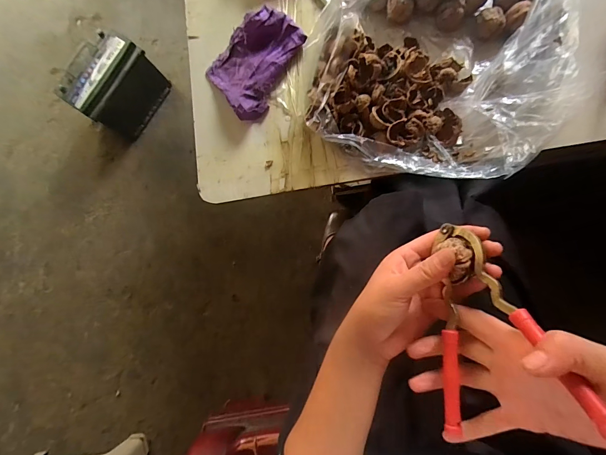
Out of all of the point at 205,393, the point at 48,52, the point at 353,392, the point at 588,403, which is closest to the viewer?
the point at 588,403

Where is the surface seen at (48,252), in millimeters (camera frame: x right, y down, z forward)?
(-764, 76, 961)

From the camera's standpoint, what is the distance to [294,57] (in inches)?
18.40

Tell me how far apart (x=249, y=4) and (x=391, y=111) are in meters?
0.299

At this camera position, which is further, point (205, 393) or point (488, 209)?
point (205, 393)

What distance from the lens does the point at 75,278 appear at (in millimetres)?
953

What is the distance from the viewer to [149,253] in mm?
958

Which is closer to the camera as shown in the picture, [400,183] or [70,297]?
[400,183]

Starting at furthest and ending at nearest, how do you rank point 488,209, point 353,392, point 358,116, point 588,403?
1. point 358,116
2. point 488,209
3. point 353,392
4. point 588,403

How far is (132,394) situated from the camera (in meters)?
0.901

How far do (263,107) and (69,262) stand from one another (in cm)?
84.8

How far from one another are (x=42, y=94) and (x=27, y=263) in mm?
529

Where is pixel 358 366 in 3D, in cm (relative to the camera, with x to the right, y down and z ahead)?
(5.1, 12.7, 29.3)

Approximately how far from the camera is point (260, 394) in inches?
32.77

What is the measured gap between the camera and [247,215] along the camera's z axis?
2.983ft

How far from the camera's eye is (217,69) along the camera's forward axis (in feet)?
1.618

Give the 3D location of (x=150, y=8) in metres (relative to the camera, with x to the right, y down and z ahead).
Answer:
(-0.459, -0.663, 0.967)

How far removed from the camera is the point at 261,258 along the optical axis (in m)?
0.898

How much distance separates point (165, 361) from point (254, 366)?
263 mm

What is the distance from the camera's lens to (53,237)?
94.8cm

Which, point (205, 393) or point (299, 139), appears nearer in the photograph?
point (299, 139)

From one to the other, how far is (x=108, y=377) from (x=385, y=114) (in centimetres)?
104.1

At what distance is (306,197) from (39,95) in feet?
2.953
